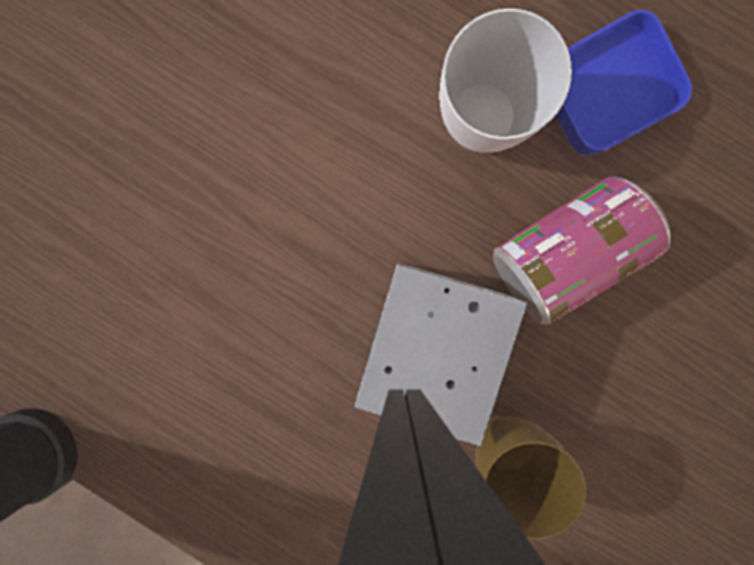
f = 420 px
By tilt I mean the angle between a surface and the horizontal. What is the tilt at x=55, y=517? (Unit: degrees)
90°
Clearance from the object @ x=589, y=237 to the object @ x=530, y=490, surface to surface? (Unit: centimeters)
8.3 cm
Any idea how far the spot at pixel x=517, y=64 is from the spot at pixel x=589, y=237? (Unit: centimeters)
14.9 cm
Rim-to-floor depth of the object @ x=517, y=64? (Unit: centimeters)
8.5 cm
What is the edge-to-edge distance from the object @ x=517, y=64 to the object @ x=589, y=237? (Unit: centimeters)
6.1 cm
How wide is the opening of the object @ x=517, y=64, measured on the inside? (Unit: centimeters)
8.1 cm
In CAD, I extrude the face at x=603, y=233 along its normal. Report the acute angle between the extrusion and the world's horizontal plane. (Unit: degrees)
76°
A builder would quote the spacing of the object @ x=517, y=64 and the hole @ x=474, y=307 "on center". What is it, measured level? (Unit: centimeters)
15.9 cm
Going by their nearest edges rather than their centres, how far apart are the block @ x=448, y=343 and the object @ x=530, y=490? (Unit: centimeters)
1.2 cm
